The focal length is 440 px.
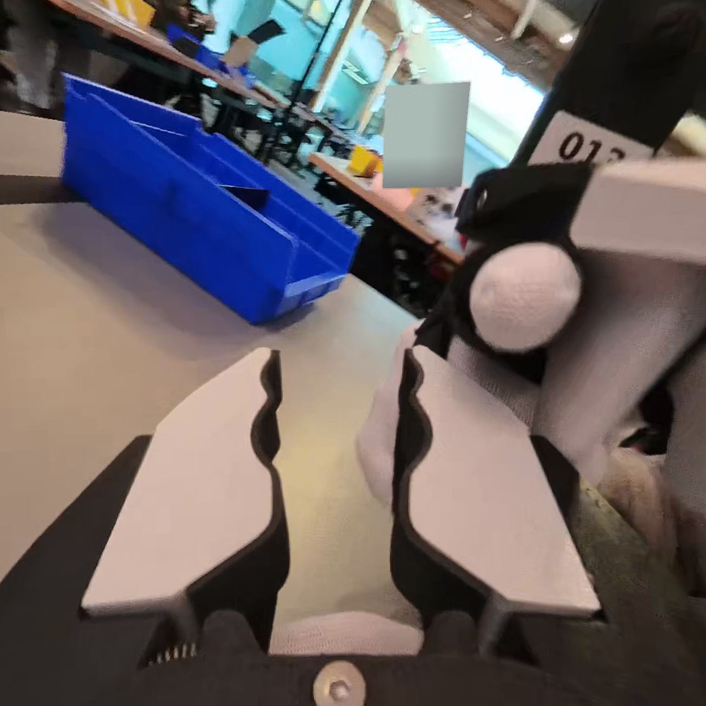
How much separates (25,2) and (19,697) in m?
2.790

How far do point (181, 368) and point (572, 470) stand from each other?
1.015ft

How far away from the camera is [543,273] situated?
9.1 cm

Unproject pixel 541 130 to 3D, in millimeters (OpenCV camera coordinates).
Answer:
(69, -81, 170)

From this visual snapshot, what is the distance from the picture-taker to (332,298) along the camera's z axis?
0.667 metres

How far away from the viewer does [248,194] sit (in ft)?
1.851

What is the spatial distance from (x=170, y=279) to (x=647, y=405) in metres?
0.424

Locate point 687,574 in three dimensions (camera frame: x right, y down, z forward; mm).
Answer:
(238, 159, 303)

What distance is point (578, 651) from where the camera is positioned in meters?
0.054

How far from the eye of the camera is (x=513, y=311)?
93 mm

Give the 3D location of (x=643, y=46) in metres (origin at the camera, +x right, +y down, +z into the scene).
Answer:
(0.093, -0.097, 0.151)

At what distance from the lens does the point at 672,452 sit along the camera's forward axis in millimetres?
108

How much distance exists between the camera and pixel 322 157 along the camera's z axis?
1855mm

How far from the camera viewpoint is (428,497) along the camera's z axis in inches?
2.99

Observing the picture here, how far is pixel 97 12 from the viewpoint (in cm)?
198.9
